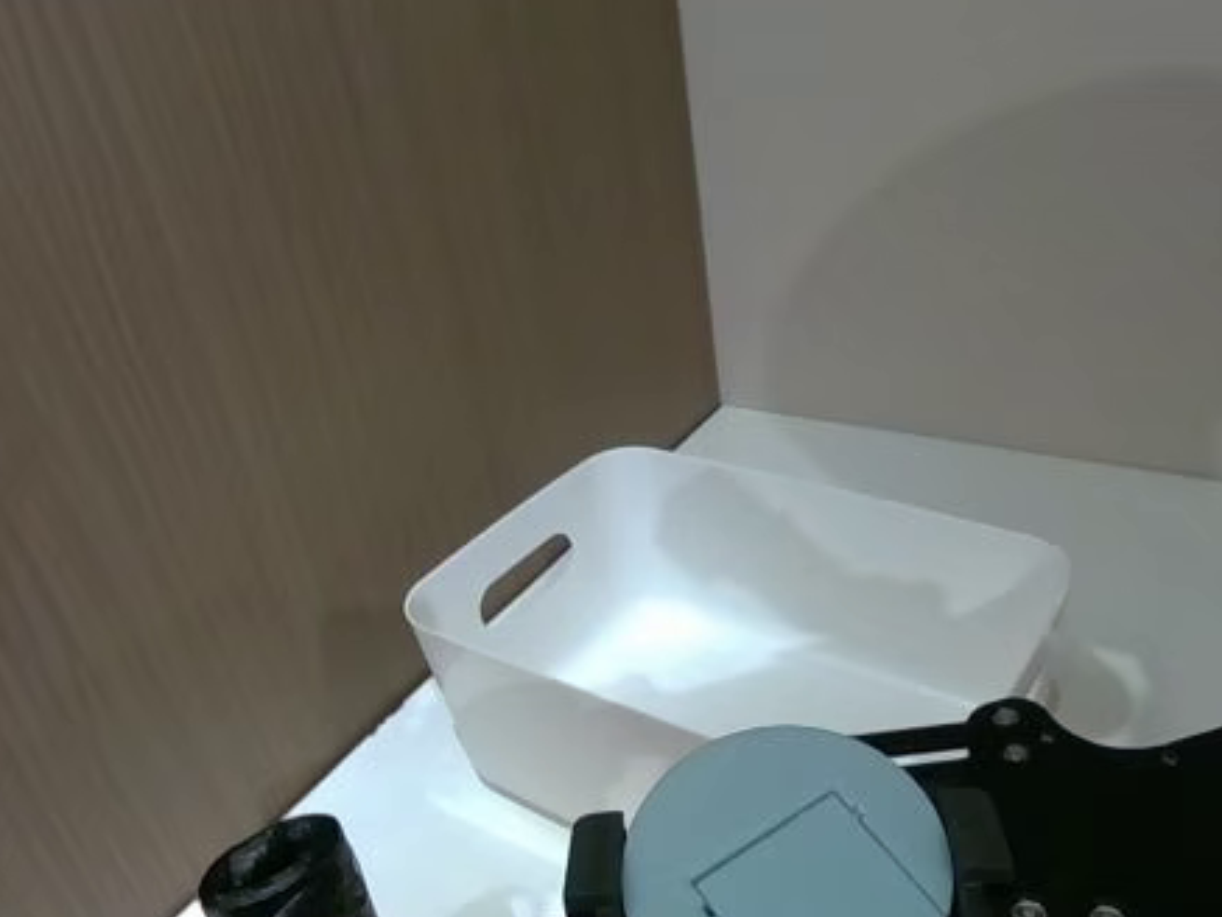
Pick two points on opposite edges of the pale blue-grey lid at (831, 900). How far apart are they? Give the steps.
Physical span ≈ 4.8 cm
Edges: (627, 900), (949, 900)
Span in the image = 949 − 627 = 322 px
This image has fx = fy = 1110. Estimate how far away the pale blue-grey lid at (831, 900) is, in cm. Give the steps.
Distance = focal length × physical span ÷ span in the image = 1110 × 4.8 ÷ 322 = 16.5 cm
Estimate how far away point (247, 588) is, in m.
0.556
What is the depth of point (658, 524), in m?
0.691
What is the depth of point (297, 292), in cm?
55.2
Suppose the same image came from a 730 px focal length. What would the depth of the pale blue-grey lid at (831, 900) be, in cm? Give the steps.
Distance = focal length × physical span ÷ span in the image = 730 × 4.8 ÷ 322 = 10.9 cm
